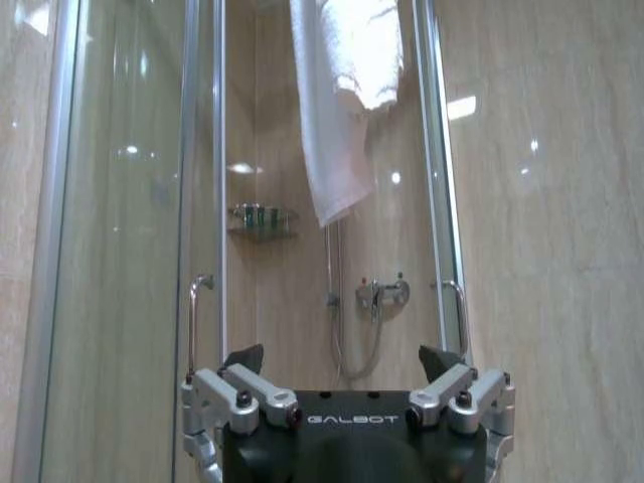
Which is the more faraway one, the surface at (125, 139) or the surface at (264, 288)?
A) the surface at (264, 288) B) the surface at (125, 139)
Answer: A
Which is the more faraway one, the surface at (99, 368) or the surface at (199, 280)?
A) the surface at (99, 368) B) the surface at (199, 280)
Answer: A
Which is the more faraway one, the surface at (512, 236) or the surface at (191, 293)?
A) the surface at (512, 236) B) the surface at (191, 293)
Answer: A
